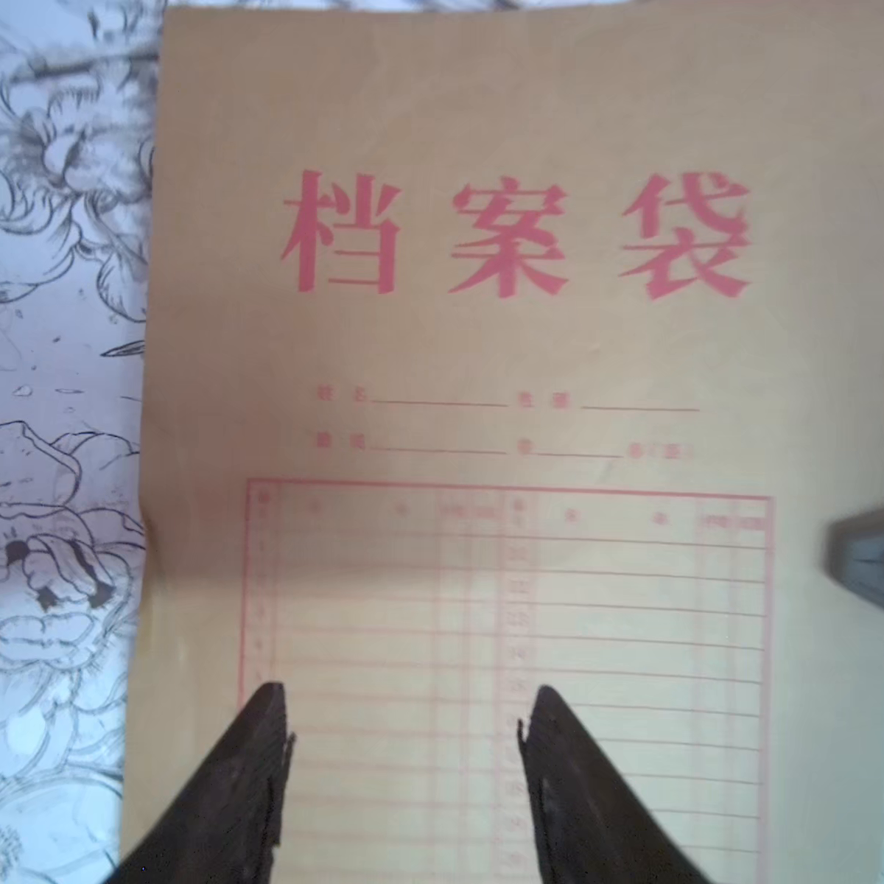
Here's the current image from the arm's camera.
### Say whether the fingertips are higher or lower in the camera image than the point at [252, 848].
higher

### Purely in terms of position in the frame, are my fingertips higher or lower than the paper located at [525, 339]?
lower

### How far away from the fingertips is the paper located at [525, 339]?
~10.5cm

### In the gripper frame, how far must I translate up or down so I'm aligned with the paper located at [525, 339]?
up by 4.2cm

